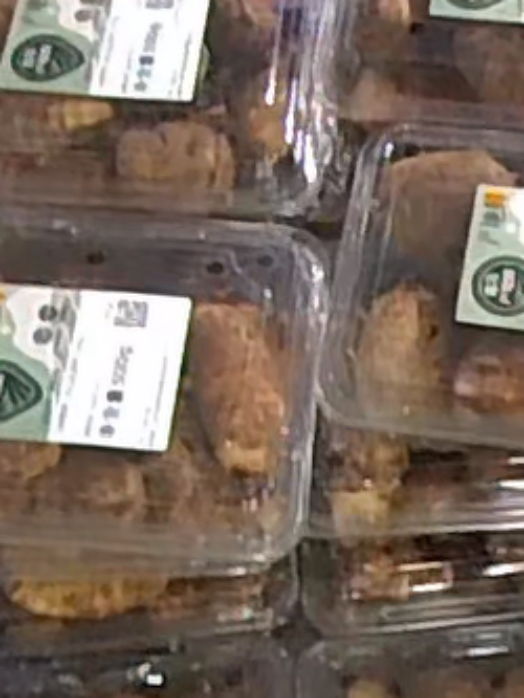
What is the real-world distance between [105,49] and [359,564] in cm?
25.0

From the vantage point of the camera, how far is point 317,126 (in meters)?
0.508

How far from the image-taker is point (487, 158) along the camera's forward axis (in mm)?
485

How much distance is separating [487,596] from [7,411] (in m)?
0.238

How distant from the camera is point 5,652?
0.565m

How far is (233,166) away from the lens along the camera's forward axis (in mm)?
528

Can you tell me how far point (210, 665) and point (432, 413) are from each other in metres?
0.177

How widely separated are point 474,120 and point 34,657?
0.301 meters

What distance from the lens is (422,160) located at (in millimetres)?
482

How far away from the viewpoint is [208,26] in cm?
52.5

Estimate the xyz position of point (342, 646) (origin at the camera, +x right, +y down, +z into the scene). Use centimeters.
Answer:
(3.6, 13.1, 55.4)

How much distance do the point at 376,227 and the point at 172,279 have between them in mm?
87

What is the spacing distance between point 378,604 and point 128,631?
0.365 ft

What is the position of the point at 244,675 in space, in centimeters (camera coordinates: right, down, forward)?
(-0.7, 14.3, 55.4)

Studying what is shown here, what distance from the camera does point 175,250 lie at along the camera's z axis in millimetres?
506

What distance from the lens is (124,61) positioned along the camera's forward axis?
501mm

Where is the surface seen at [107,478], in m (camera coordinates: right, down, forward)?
(-0.055, 0.047, 0.463)

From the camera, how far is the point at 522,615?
55.2 centimetres
